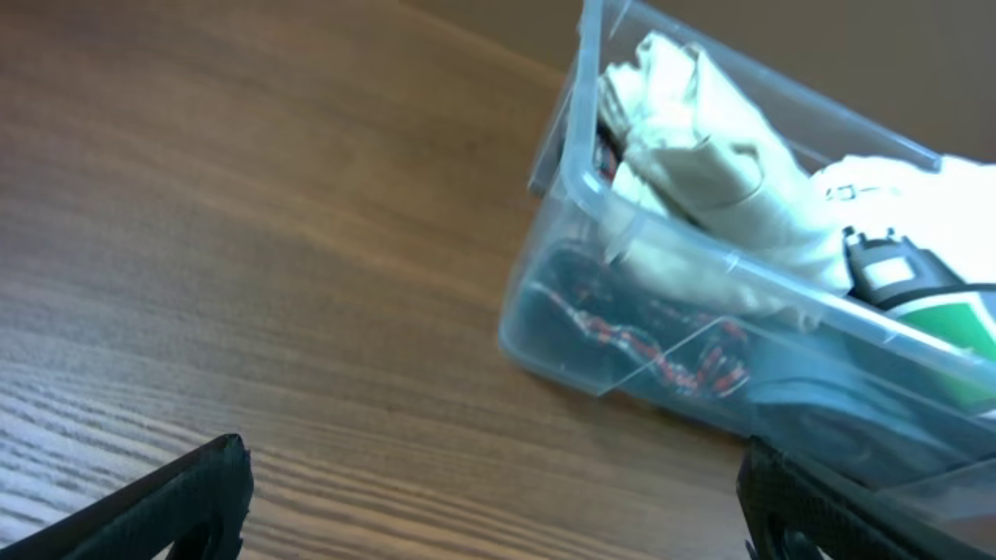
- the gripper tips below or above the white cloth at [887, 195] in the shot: below
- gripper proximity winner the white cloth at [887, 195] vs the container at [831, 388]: the container
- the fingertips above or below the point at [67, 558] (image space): above
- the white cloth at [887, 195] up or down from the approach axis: down
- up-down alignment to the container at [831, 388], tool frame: 0.100 m down
